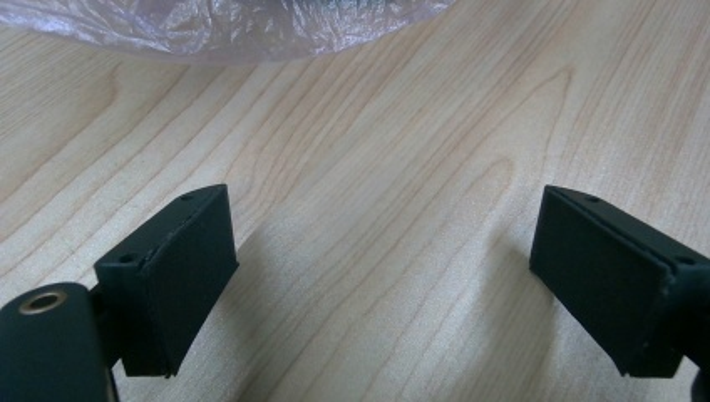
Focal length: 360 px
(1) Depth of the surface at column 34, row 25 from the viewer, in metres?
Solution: 0.141
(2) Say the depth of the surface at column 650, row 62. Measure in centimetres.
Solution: 13.4
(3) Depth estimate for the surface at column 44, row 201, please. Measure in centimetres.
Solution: 10.8
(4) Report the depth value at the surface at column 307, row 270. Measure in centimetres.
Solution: 10.0
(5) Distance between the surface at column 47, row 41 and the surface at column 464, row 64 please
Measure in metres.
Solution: 0.158
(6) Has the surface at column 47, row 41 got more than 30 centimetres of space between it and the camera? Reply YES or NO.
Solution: NO
